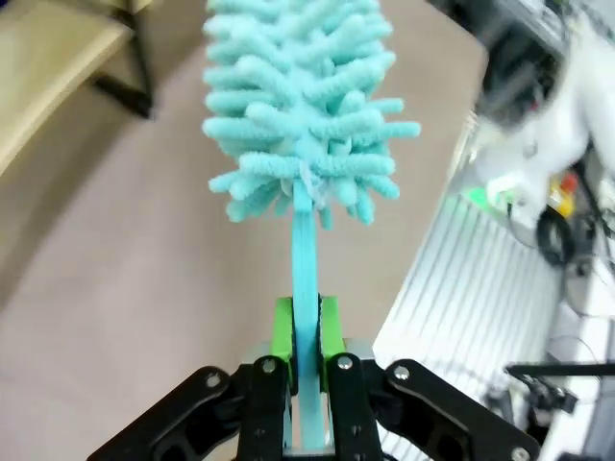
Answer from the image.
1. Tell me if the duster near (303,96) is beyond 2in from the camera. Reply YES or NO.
YES
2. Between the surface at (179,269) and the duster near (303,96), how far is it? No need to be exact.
Somewhere around 12in.
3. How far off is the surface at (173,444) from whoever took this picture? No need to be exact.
Maybe 3in.
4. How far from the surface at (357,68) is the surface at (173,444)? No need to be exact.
Just about 5in.
